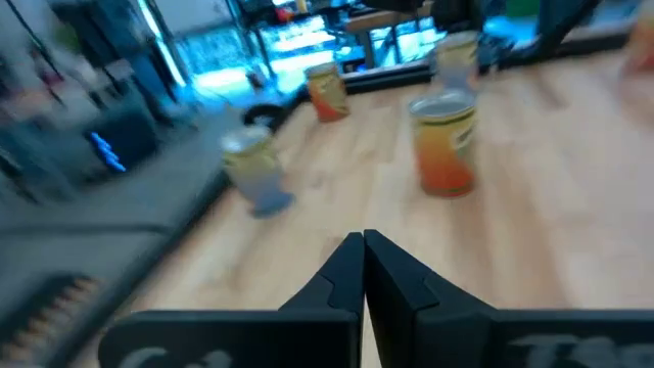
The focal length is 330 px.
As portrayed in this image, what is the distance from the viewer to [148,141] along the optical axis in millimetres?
3207

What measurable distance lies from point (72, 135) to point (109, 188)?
540mm

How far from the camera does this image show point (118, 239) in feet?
6.802

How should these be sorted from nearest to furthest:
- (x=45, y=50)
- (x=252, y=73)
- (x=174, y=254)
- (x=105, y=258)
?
(x=174, y=254) → (x=105, y=258) → (x=45, y=50) → (x=252, y=73)

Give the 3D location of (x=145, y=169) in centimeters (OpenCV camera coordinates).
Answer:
(-169.6, -16.5, 302.2)

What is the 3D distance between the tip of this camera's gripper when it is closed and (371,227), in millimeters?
249

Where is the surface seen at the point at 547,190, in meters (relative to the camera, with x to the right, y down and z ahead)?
(0.221, 0.004, 0.335)

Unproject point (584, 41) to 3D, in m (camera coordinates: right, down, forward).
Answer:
(0.473, -0.272, 0.611)

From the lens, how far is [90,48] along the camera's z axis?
3.268 metres

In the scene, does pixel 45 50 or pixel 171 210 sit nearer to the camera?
pixel 171 210

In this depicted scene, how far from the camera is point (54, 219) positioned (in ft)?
8.439

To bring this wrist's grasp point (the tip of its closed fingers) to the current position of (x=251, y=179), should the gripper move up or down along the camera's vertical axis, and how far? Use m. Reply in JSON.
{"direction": "up", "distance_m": 0.028}

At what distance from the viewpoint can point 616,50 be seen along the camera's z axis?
1.922 feet

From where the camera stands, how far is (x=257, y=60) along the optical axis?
4230mm

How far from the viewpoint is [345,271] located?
0.075m

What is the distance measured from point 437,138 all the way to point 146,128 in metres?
3.469

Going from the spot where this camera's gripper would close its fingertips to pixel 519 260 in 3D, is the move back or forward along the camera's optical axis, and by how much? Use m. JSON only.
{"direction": "forward", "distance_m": 0.164}

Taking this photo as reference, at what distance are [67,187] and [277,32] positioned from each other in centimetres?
275.0

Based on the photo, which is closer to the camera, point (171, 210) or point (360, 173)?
point (360, 173)

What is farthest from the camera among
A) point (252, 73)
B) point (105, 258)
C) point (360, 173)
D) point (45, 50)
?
point (252, 73)

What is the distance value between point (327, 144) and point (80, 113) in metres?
3.762

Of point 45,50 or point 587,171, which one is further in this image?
point 45,50

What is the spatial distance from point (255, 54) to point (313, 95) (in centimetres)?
399.6

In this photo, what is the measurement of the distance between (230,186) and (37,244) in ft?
8.560

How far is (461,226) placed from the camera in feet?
1.058

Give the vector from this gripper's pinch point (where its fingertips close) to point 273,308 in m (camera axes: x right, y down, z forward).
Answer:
(-0.061, 0.089, 0.186)

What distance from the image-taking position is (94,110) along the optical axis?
339.6cm
